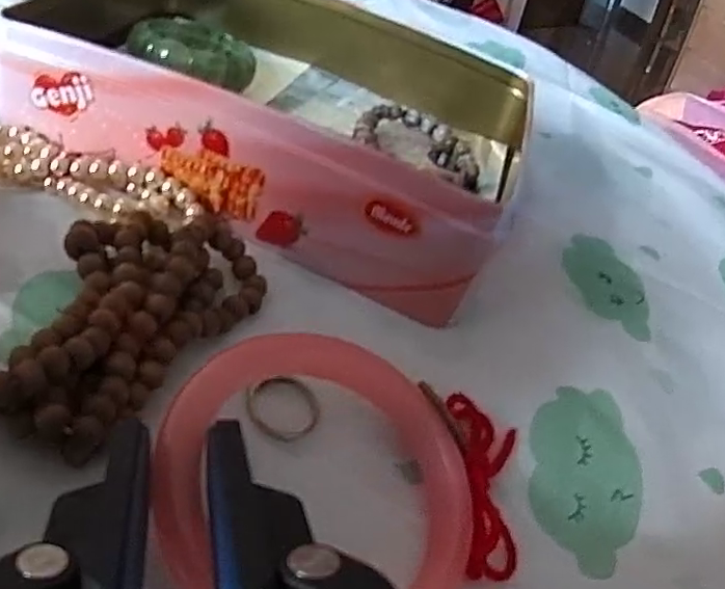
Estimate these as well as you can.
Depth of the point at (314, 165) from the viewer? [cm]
About 18.6 centimetres
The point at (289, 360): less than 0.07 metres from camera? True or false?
False
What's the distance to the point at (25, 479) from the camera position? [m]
About 0.119 metres
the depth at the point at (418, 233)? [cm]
About 18.9 centimetres
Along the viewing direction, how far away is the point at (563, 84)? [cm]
About 42.9 centimetres
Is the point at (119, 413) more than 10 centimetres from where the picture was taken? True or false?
True
